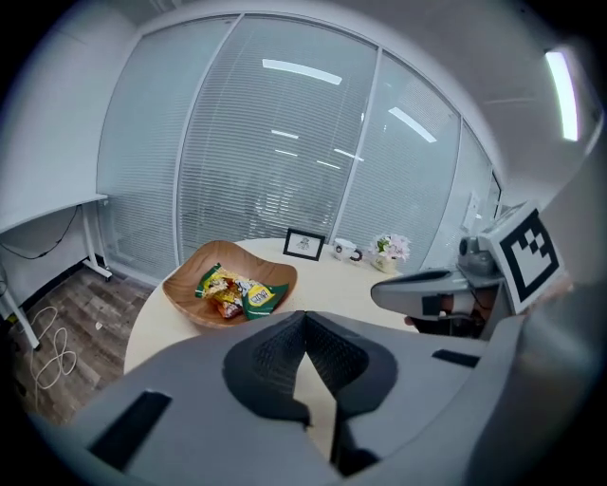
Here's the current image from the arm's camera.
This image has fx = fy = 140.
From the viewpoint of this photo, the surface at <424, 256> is 1188 mm away.
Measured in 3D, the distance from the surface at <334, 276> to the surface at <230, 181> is 792 mm.
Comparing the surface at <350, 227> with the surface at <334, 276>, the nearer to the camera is the surface at <334, 276>.
